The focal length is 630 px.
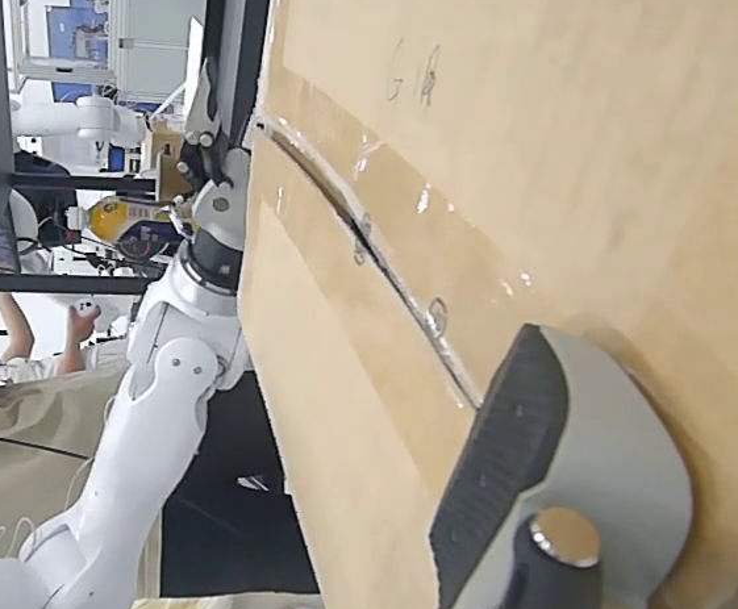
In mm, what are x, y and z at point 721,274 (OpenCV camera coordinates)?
(45, -3, 93)

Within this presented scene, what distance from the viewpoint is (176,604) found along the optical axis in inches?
46.47

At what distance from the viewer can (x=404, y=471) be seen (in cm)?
17.2

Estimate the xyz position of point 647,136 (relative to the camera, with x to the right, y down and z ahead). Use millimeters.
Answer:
(41, -24, 104)

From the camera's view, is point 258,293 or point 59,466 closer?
point 258,293

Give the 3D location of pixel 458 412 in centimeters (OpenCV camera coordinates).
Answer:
(1.8, 2.6, 14.9)

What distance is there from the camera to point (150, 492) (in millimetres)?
529

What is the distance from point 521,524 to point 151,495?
20.30 inches

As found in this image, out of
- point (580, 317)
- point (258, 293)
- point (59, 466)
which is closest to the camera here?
point (580, 317)

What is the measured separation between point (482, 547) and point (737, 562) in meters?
0.031

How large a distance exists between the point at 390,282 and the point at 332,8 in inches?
4.29

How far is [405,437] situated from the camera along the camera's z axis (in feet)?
0.565

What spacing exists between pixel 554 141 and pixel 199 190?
356mm

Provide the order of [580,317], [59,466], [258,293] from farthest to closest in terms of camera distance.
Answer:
1. [59,466]
2. [258,293]
3. [580,317]

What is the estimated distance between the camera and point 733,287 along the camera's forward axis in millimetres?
91

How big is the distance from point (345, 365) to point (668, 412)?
122 millimetres

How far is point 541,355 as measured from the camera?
0.338ft

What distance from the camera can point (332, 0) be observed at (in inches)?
8.83

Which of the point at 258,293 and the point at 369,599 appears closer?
the point at 369,599

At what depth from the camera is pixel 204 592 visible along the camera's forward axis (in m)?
0.758

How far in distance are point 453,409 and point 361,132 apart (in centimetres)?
9.3

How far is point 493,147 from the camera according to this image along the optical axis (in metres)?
0.138

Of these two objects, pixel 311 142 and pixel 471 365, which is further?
pixel 311 142
